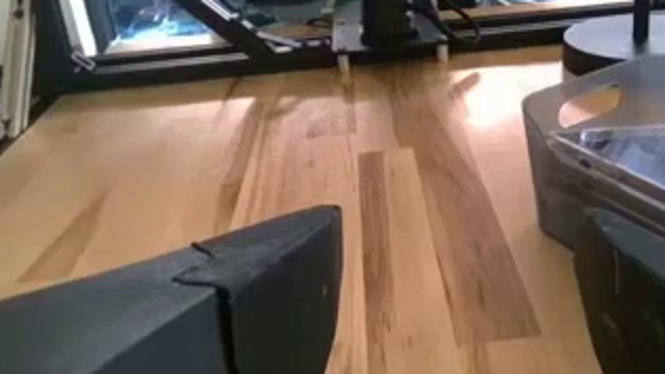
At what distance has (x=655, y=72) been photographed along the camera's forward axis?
0.436 metres

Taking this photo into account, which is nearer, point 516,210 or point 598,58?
point 516,210

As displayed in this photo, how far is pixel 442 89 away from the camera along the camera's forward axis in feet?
2.104

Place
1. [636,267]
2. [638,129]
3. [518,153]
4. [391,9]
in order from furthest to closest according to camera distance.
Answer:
[391,9] > [518,153] > [638,129] > [636,267]

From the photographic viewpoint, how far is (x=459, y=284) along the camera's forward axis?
1.280 feet

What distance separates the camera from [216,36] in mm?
790

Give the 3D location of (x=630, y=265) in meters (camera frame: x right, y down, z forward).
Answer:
(0.037, 0.010, 0.083)

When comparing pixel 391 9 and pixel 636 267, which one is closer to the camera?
pixel 636 267

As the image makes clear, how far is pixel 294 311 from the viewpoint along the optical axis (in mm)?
81

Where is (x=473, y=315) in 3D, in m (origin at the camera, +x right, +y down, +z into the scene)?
(0.076, 0.068, 0.365)

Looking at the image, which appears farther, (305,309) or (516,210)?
(516,210)

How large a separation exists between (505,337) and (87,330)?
1.049 feet

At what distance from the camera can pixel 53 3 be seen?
0.710 metres

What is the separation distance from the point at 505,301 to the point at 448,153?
182 millimetres

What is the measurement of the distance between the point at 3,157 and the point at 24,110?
7.2 centimetres

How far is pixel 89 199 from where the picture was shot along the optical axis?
53.4 cm

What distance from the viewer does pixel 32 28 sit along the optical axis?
70.7cm

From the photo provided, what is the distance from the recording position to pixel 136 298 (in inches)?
2.45

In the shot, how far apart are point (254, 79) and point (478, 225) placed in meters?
0.367

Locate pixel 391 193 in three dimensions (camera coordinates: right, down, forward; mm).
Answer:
(43, 4, 487)

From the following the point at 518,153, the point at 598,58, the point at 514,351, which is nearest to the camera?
the point at 514,351

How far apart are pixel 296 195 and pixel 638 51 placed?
35.1cm

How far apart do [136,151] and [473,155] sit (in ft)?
0.937
